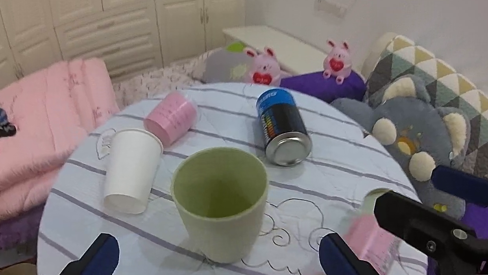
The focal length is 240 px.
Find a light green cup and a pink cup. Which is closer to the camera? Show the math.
Light green cup: pixel (220, 200), depth ≈ 24.9 cm
Pink cup: pixel (171, 119), depth ≈ 33.8 cm
Compare the depths: 24.9 < 33.8
Closer: light green cup
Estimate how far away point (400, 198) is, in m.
0.083
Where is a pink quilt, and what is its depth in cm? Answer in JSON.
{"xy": [18, 151], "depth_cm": 60.1}
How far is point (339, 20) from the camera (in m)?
1.049
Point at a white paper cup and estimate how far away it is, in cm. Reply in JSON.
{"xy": [132, 176], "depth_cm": 25.8}
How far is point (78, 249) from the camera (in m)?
0.244
